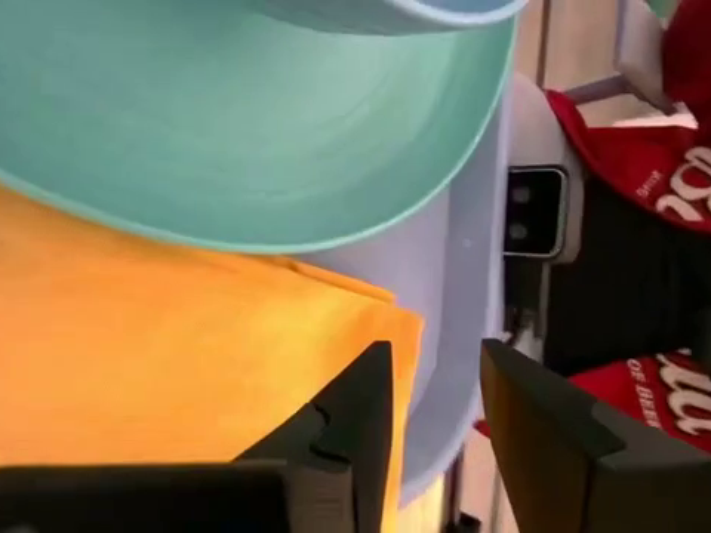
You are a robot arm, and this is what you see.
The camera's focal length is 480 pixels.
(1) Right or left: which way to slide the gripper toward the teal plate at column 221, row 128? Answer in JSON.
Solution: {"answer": "left"}
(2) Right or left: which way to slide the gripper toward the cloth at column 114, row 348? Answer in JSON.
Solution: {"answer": "left"}
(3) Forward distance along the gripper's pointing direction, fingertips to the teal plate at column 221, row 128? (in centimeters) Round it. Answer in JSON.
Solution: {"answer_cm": 5}
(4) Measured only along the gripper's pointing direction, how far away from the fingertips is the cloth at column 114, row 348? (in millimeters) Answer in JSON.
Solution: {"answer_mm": 10}
